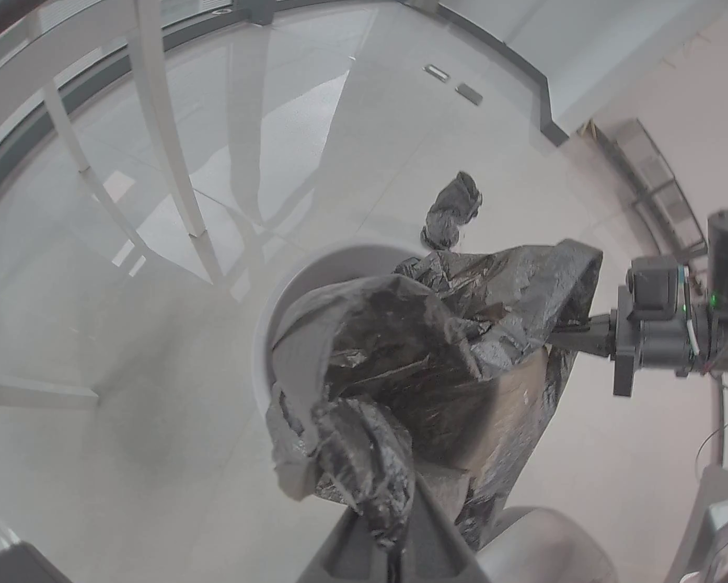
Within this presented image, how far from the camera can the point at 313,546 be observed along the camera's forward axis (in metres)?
0.31

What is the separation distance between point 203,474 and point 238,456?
0.06 metres

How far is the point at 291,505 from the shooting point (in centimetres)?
33.0

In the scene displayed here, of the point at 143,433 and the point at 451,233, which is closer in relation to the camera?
the point at 143,433

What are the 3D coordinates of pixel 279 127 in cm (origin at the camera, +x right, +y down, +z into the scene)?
(-20.5, -39.9, 60.6)

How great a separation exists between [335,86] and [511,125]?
0.83m

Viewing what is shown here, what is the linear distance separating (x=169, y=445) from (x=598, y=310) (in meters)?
1.23

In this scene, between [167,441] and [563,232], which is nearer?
[167,441]

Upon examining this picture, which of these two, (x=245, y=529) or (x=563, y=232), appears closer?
(x=245, y=529)

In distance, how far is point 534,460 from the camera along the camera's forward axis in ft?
1.56

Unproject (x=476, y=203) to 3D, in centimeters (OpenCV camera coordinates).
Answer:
(20.7, -16.9, 47.8)

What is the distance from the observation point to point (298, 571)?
284 millimetres

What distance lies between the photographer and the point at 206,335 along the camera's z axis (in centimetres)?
39.5

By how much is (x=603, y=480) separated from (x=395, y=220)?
988 mm

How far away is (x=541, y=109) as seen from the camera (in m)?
1.37

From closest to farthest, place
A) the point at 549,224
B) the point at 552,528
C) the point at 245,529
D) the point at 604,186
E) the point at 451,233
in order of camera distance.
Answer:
the point at 552,528
the point at 245,529
the point at 451,233
the point at 549,224
the point at 604,186

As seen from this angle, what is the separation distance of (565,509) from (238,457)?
31.27 inches

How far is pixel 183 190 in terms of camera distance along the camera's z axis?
34.7 centimetres

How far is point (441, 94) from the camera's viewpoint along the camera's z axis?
36.95 inches

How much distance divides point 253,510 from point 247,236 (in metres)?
0.46

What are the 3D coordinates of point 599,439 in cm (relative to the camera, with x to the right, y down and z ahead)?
(71.9, 43.0, 56.3)

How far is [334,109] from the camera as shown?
69.2cm

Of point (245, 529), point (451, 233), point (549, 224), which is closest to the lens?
point (245, 529)
